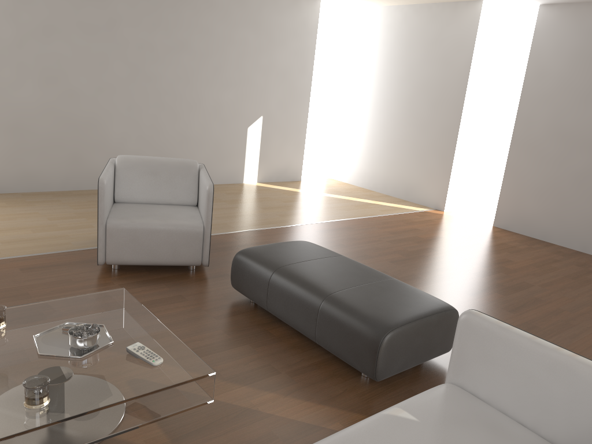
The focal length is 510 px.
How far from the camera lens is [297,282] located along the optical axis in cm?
285

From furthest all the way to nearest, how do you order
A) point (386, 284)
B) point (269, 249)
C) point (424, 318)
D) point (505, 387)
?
point (269, 249), point (386, 284), point (424, 318), point (505, 387)

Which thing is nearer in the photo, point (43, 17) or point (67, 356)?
point (67, 356)

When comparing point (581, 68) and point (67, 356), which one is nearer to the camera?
point (67, 356)

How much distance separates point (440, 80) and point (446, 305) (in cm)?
461

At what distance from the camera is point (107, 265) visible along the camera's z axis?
3670 millimetres

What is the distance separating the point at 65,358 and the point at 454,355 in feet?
4.75

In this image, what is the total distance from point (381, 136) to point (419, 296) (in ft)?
16.2

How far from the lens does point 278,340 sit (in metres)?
2.85

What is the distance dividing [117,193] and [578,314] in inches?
139

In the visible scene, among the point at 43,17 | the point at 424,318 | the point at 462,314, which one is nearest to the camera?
the point at 462,314

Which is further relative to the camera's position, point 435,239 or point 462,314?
point 435,239

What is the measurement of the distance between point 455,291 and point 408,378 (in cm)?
147

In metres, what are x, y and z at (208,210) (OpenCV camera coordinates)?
(-0.60, -0.08, 3.56)

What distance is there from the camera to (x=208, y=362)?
8.40 feet

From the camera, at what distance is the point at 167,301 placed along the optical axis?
10.5 ft

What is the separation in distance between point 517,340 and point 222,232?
338 cm

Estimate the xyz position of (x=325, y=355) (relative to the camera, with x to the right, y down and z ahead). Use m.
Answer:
(0.16, 0.72, 2.75)

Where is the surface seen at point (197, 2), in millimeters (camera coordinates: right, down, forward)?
(-1161, -2583, 6037)

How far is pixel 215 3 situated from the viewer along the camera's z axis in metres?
6.18

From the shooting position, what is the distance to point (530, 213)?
5843mm

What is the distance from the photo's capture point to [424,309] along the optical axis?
264 centimetres

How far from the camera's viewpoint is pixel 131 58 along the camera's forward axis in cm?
572
